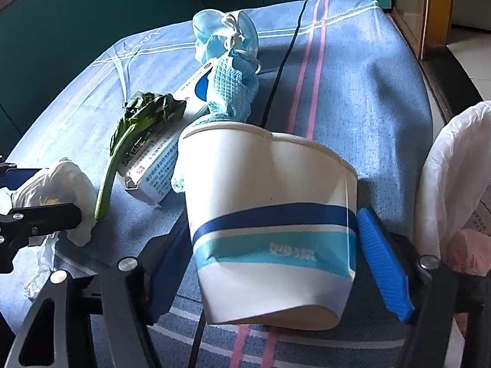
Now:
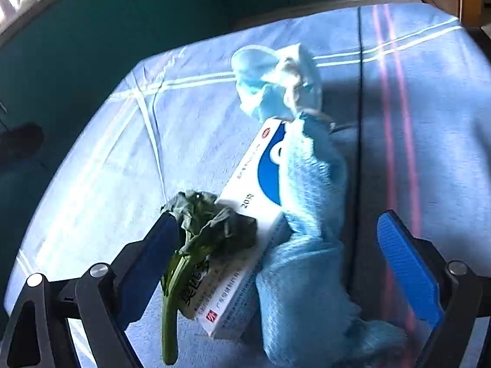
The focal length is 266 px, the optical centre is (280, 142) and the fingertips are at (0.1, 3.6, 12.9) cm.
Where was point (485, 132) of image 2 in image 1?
[380, 71]
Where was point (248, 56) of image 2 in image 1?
[204, 19]
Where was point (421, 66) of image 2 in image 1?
[341, 34]
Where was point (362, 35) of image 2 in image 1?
[302, 17]
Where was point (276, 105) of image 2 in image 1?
[219, 50]
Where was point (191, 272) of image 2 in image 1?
[134, 140]
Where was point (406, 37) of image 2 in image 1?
[334, 17]
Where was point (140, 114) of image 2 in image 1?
[116, 72]
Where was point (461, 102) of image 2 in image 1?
[366, 55]
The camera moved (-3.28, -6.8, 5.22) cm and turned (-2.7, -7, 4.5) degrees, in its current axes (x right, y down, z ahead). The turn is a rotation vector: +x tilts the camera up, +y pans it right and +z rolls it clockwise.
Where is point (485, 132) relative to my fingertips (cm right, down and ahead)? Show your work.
In image 1: (380, 71)
Lens distortion: significant, but it mostly cancels in the depth
With the camera's turn undone = (380, 71) rotated by (2.7, 7, -4.5) degrees = (414, 43)
Shift in y = 43 - 132 = -89 px
Pixels from centre = 43 - 142 = -99 px
Depth = (focal length · move down - pixels from centre · move ahead) / shift = (266 · (-6.8) - (-99) · 5.22) / (-89) = (-1808.8 - (-516.78)) / (-89) = -1292.02 / (-89) = 14.5 cm
Right of the camera ≈ 14.3 cm
Down from the camera ≈ -0.7 cm
From the fingertips = (right, down, depth) - fingertips = (14.3, -0.7, 14.5) - (0.1, 3.6, 12.9) = (14.2, -4.3, 1.6) cm
Between the fingers? no
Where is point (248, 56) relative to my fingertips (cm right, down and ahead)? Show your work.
In image 1: (204, 19)
Lens distortion: too large to triangulate
Estimated depth ≈ 18.9 cm
Right of the camera ≈ -2.4 cm
Down from the camera ≈ -6.4 cm
From the fingertips = (right, down, depth) - fingertips = (-2.4, -6.4, 18.9) - (0.1, 3.6, 12.9) = (-2.5, -10.0, 6.0) cm
Between the fingers? no
